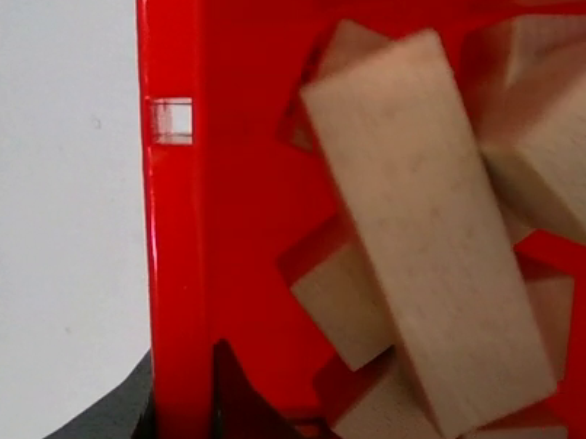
Operator: how big is the plain light-tan wooden cube at x=391, y=128 lengthwise
Answer in inches. Leave out the unit.
Robot: 3.8
Operator: Compute the depth of the red plastic bin in camera coordinates. Answer in inches. Leave out the unit.
Robot: 6.8
Operator: How far apart are the plain light-tan wooden cube at x=391, y=128 and the red plastic bin at x=227, y=208 in real space, point to point, in inches? Leave out the unit.
Robot: 2.2
Operator: will need to grip the plain light-tan wooden cube at x=391, y=128, how wide is it
Answer in inches. Leave out the unit.
Robot: 1.3
